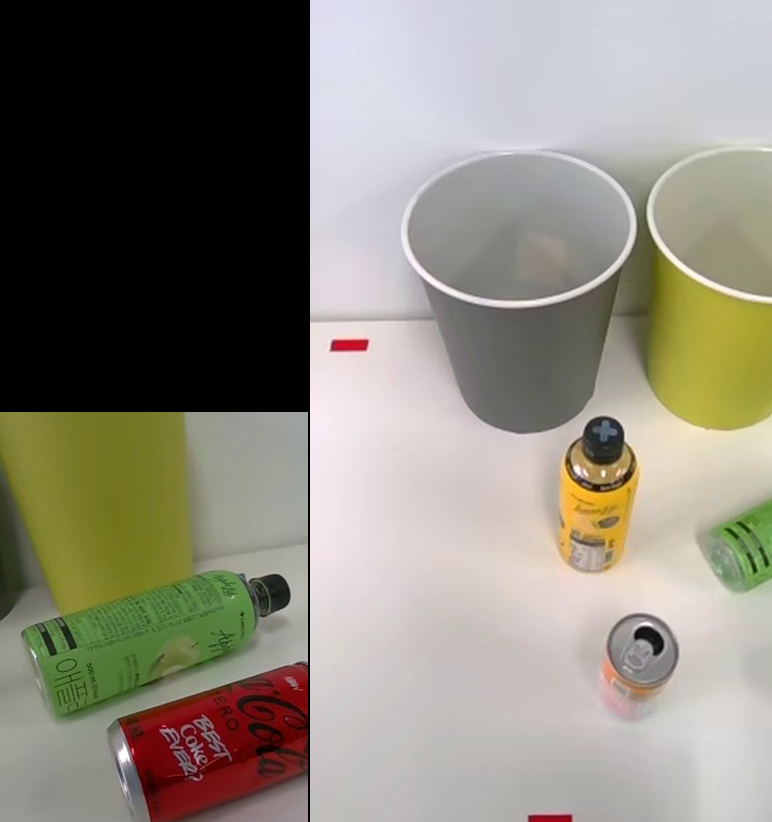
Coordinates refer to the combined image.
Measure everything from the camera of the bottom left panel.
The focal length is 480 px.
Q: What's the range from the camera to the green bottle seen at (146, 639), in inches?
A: about 12.6 in
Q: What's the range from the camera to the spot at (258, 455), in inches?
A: about 23.6 in
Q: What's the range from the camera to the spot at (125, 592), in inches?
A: about 19.0 in
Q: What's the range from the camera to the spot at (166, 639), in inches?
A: about 12.8 in
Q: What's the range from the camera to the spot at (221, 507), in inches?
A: about 24.5 in
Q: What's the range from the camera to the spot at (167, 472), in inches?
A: about 18.2 in
